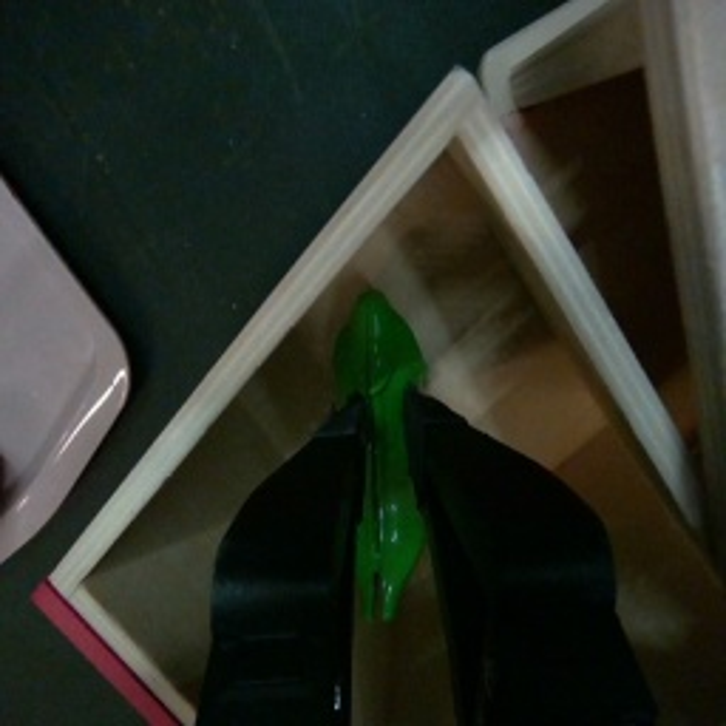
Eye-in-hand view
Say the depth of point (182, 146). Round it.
About 6 inches.

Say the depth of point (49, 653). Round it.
About 8 inches.

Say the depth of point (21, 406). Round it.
About 7 inches.

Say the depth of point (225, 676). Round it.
About 3 inches.

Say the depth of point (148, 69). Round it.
About 6 inches.

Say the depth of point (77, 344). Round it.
About 7 inches.

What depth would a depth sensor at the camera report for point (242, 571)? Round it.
About 3 inches.

